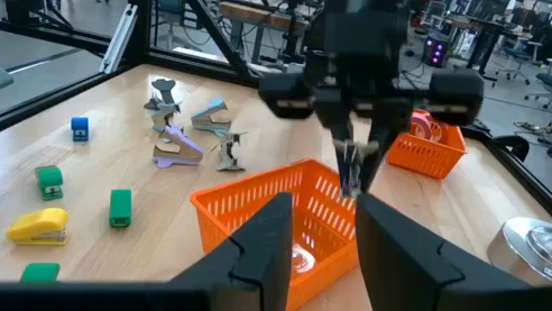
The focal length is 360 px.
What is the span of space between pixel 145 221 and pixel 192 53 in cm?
54.2

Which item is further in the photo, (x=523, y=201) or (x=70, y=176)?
(x=523, y=201)

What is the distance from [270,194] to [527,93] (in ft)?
14.470

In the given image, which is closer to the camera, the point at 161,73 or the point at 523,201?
the point at 523,201

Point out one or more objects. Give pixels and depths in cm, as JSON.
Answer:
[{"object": "basket", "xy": [301, 259], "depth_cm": 32.6}]

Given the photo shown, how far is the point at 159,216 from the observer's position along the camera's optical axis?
34.5cm

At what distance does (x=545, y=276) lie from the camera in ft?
1.069

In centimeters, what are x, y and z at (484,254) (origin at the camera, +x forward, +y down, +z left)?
(38.5, 10.8, -22.8)

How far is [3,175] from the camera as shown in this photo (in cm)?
35.6

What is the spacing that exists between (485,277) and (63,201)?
0.362 metres

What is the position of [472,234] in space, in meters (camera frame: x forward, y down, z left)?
(0.415, 0.092, -0.232)

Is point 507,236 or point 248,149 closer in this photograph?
point 507,236

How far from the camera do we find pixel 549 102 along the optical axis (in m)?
3.708

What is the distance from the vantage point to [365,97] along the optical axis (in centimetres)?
30.0

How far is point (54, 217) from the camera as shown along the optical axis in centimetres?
28.3

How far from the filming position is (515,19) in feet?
11.830

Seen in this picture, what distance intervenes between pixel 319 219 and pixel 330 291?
0.089 meters

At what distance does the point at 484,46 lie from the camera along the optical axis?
3.770m
